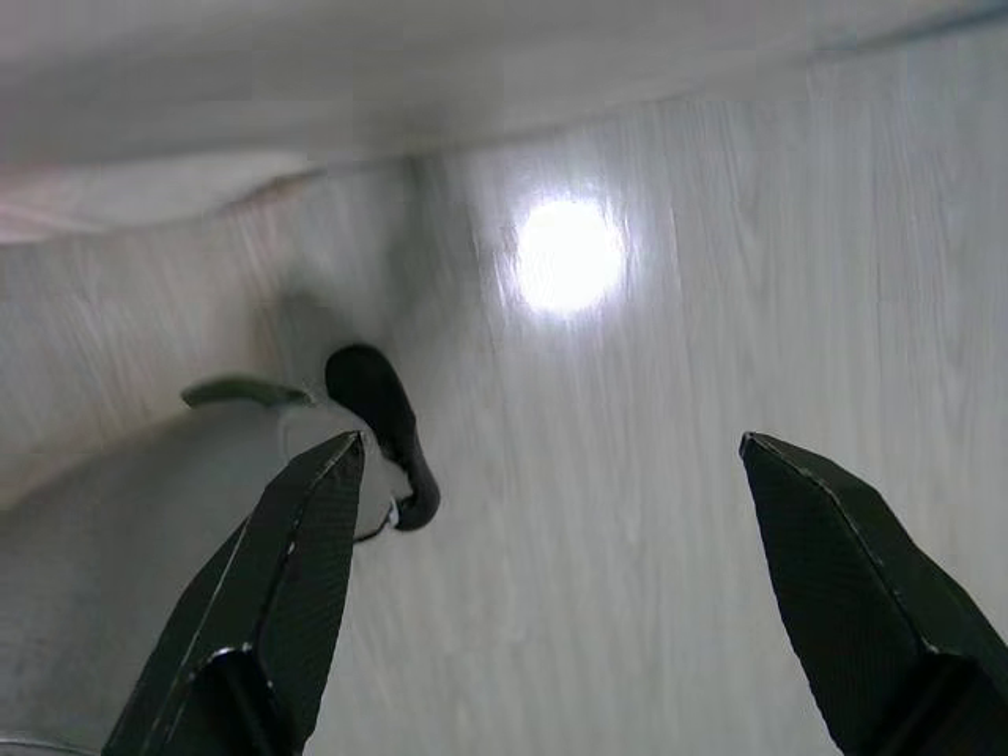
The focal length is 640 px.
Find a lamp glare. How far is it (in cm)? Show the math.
Position in the image: (567, 252)
Edge pixels: (561, 315), (578, 197)
Size in the image = √((578 − 561)² + (315 − 197)²) = 119 px
True size ≈ 10.9 cm
Distance = focal length × true size ÷ size in the image = 640 × 10.9 ÷ 119 = 58.6 cm
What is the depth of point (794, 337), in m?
0.614
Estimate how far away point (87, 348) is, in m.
0.583
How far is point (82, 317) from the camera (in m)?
0.577
